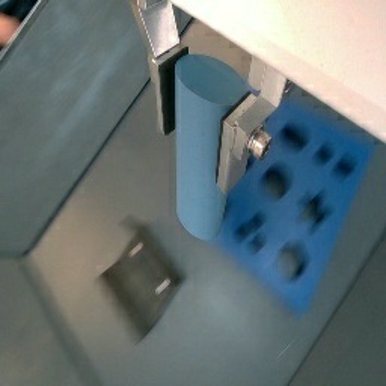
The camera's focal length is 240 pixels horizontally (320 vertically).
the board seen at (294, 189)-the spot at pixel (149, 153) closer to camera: board seen at (294, 189)
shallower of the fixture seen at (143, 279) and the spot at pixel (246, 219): spot at pixel (246, 219)
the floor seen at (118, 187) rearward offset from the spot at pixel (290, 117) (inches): 4.0
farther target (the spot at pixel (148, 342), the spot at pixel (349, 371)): spot at pixel (148, 342)
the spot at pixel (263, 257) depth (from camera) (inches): 14.5
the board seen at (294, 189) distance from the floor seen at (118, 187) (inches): 13.5
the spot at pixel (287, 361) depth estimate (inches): 14.9
